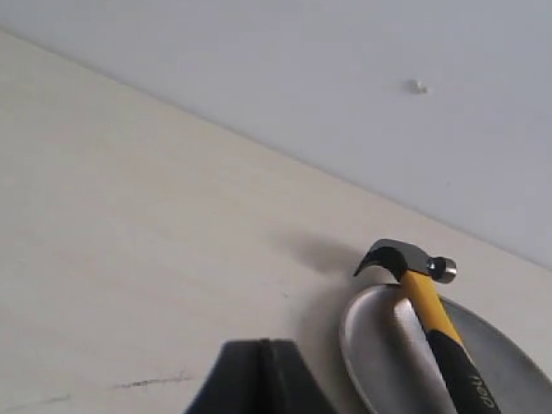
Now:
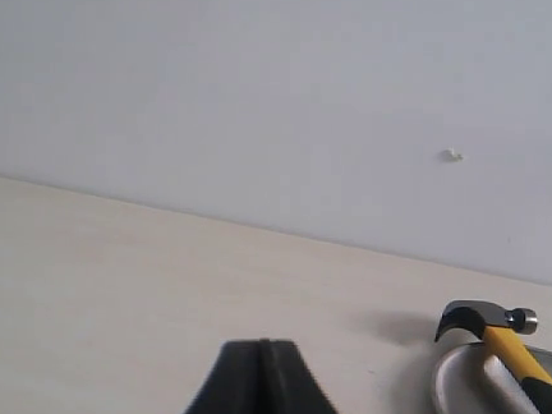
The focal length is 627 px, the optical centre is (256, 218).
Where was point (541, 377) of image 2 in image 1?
[447, 332]
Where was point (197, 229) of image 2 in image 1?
[133, 105]
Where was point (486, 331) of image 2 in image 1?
[405, 275]
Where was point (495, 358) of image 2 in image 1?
[407, 302]
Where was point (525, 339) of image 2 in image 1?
[440, 288]
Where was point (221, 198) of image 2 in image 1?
[166, 77]
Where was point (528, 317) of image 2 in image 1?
[448, 268]
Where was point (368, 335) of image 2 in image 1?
[290, 256]
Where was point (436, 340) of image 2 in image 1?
[355, 274]
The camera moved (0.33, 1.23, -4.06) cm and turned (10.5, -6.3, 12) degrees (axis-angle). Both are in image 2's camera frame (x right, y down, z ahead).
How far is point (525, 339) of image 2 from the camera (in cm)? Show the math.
Same point in image 1: (440, 288)
Lens distortion: small
Corrected for the turn = (440, 288) rotated by (-10.5, 6.3, -12) degrees = (549, 362)
Shift in x = 549 - 525 = 24 px
Pixels from centre = 549 - 256 = 293 px
Depth = (focal length * move right - pixels from centre * move ahead) / shift = (627 * 0.33 - 293 * (-4.06)) / 24 = (206.91 - (-1189.58)) / 24 = 1396.49 / 24 = 58.2 cm
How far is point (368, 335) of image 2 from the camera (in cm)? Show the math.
Same point in image 1: (290, 256)
Lens distortion: small
Corrected for the turn = (290, 256) rotated by (-10.5, 6.3, -12) degrees = (381, 359)
Shift in y = 359 - 335 = 24 px
Pixels from centre = 359 - 218 = 141 px
Depth = (focal length * move down - pixels from centre * move ahead) / shift = (627 * 1.23 - 141 * (-4.06)) / 24 = (771.21 - (-572.46)) / 24 = 1343.67 / 24 = 56.0 cm
